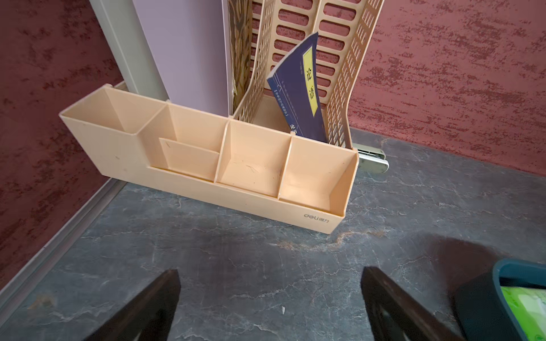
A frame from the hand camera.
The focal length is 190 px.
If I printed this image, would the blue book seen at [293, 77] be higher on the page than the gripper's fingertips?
Yes.
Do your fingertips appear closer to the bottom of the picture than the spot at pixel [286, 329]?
No.
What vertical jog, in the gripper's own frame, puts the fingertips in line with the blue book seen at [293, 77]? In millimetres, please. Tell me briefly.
The gripper should go 75 millimetres up.
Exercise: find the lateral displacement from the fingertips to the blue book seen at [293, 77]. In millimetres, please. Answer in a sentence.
The left/right gap between the gripper fingers and the blue book seen at [293, 77] measures 28 millimetres right.
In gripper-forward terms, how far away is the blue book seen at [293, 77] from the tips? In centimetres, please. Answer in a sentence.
Along the gripper's pointing direction, the blue book seen at [293, 77] lies ahead of the fingertips by 20.0 centimetres.
